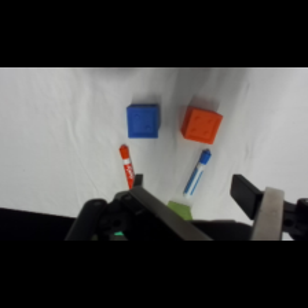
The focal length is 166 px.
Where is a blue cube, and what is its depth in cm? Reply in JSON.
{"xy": [143, 121], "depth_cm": 28.8}
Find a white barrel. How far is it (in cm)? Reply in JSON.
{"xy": [197, 173], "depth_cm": 37.5}
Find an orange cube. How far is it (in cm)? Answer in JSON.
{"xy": [201, 125], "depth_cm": 28.7}
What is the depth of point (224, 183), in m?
0.400
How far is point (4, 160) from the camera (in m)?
0.377
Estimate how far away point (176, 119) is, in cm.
33.9
